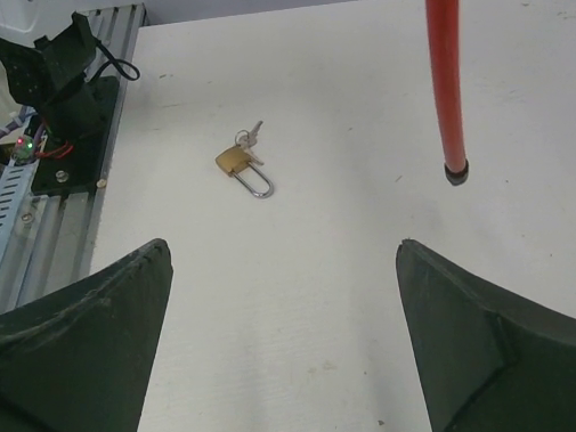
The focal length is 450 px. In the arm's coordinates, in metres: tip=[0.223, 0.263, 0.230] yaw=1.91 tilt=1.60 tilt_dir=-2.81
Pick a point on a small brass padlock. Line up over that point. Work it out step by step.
Small brass padlock: pixel (233, 160)
Where the gripper would land: (307, 421)
Offset right in the picture ~ -0.071 m
Offset up in the picture ~ 0.250 m
Picture right, in the arm's axes = (cos(yaw), sin(yaw)) = (cos(1.91), sin(1.91)) = (-0.333, 0.943)
Picture up, in the arm's axes = (-sin(yaw), cos(yaw)) = (-0.943, -0.333)
Move = offset right * picture right + offset up * picture up = -0.071 * (-0.333, 0.943) + 0.250 * (-0.943, -0.333) = (-0.212, -0.150) m
Target = tip + move = (0.223, 0.263) + (-0.212, -0.150) = (0.011, 0.113) m
Distance to move = sqrt((-0.212)**2 + (-0.150)**2) = 0.260 m
Lined up before moving (within 0.02 m)? 0.260 >= 0.02, so no
